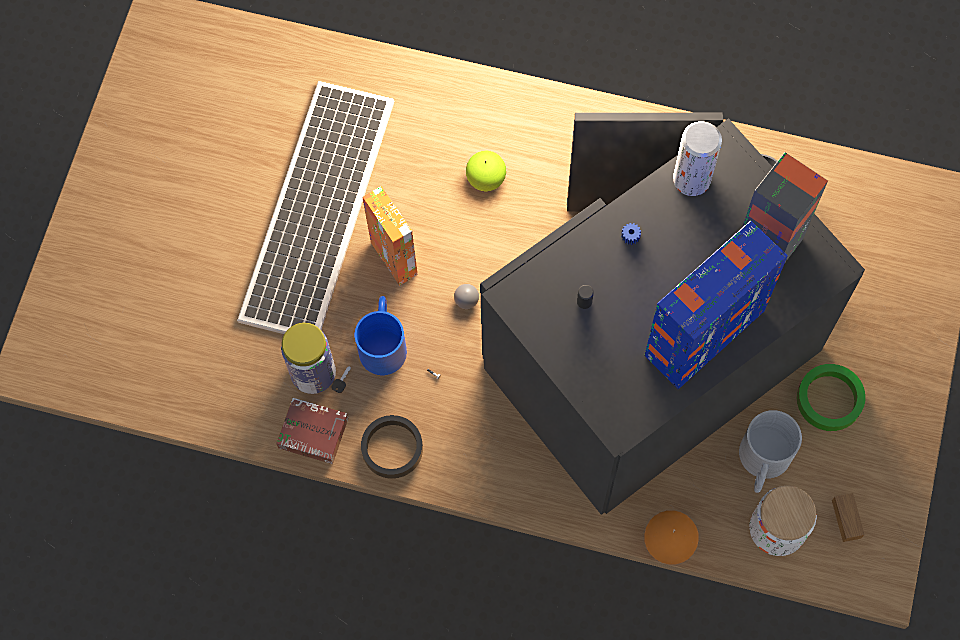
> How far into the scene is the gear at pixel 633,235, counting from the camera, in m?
2.35
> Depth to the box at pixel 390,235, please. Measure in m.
2.53
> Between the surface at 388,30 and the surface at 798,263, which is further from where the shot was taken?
surface at 388,30
